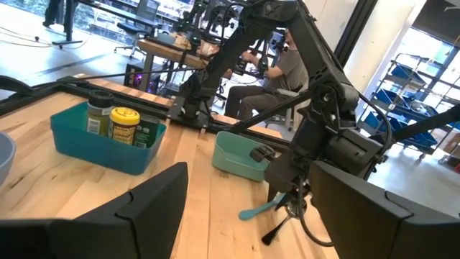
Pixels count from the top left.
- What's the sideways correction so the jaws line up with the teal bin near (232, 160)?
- It comes to 0.9 cm left.
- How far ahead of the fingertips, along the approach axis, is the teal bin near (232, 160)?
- Roughly 40.0 cm.
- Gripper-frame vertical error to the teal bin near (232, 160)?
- You'd move 19.8 cm down.
